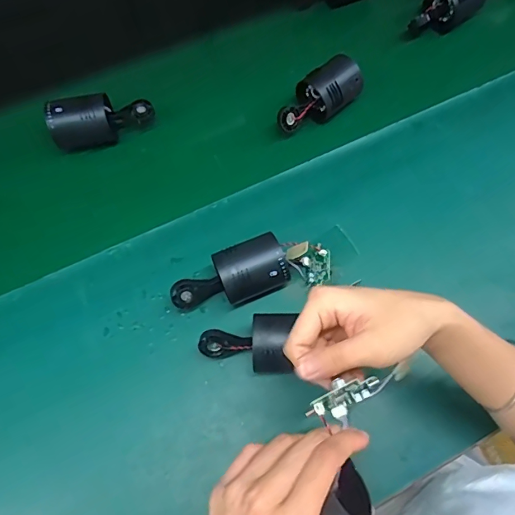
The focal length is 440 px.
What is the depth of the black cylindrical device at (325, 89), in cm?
53.9
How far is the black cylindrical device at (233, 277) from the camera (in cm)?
43.8
